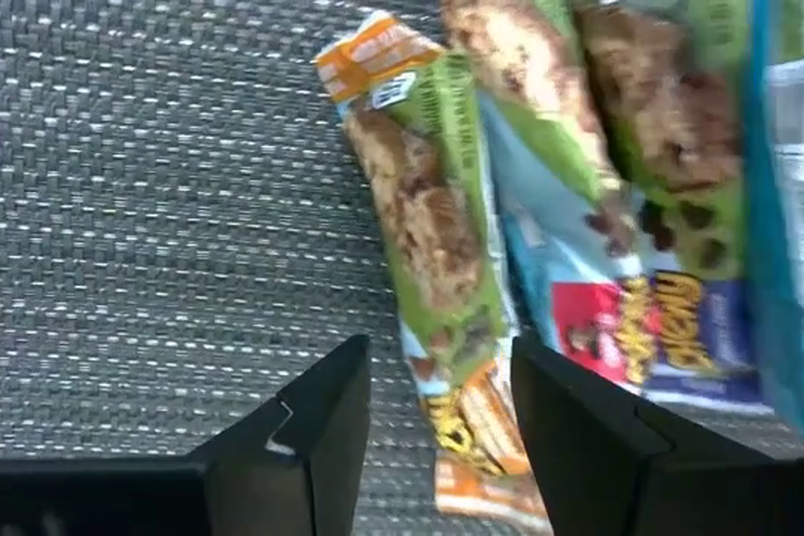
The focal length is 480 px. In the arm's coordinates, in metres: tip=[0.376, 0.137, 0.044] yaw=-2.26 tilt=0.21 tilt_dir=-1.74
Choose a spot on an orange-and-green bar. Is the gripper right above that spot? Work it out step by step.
Orange-and-green bar: pixel (429, 246)
Going straight down, the gripper lands at: (435, 346)
Error right in the image ≈ -0.002 m
Error up in the image ≈ 0.024 m
Image right, in the arm's axes = (cos(yaw), sin(yaw)) = (cos(-2.26), sin(-2.26)) = (-0.636, -0.772)
Image up, in the arm's axes = (-sin(yaw), cos(yaw)) = (0.772, -0.636)
Move = error right × image right + error up × image up = -0.002 × (-0.636, -0.772) + 0.024 × (0.772, -0.636) = (0.020, -0.014) m
New position = tip + move = (0.376, 0.137) + (0.020, -0.014) = (0.396, 0.123) m
Distance to move = √(0.020² + (-0.014)²) = 0.024 m
Lined up (within 0.02 m)? 0.024 ≥ 0.02, so no
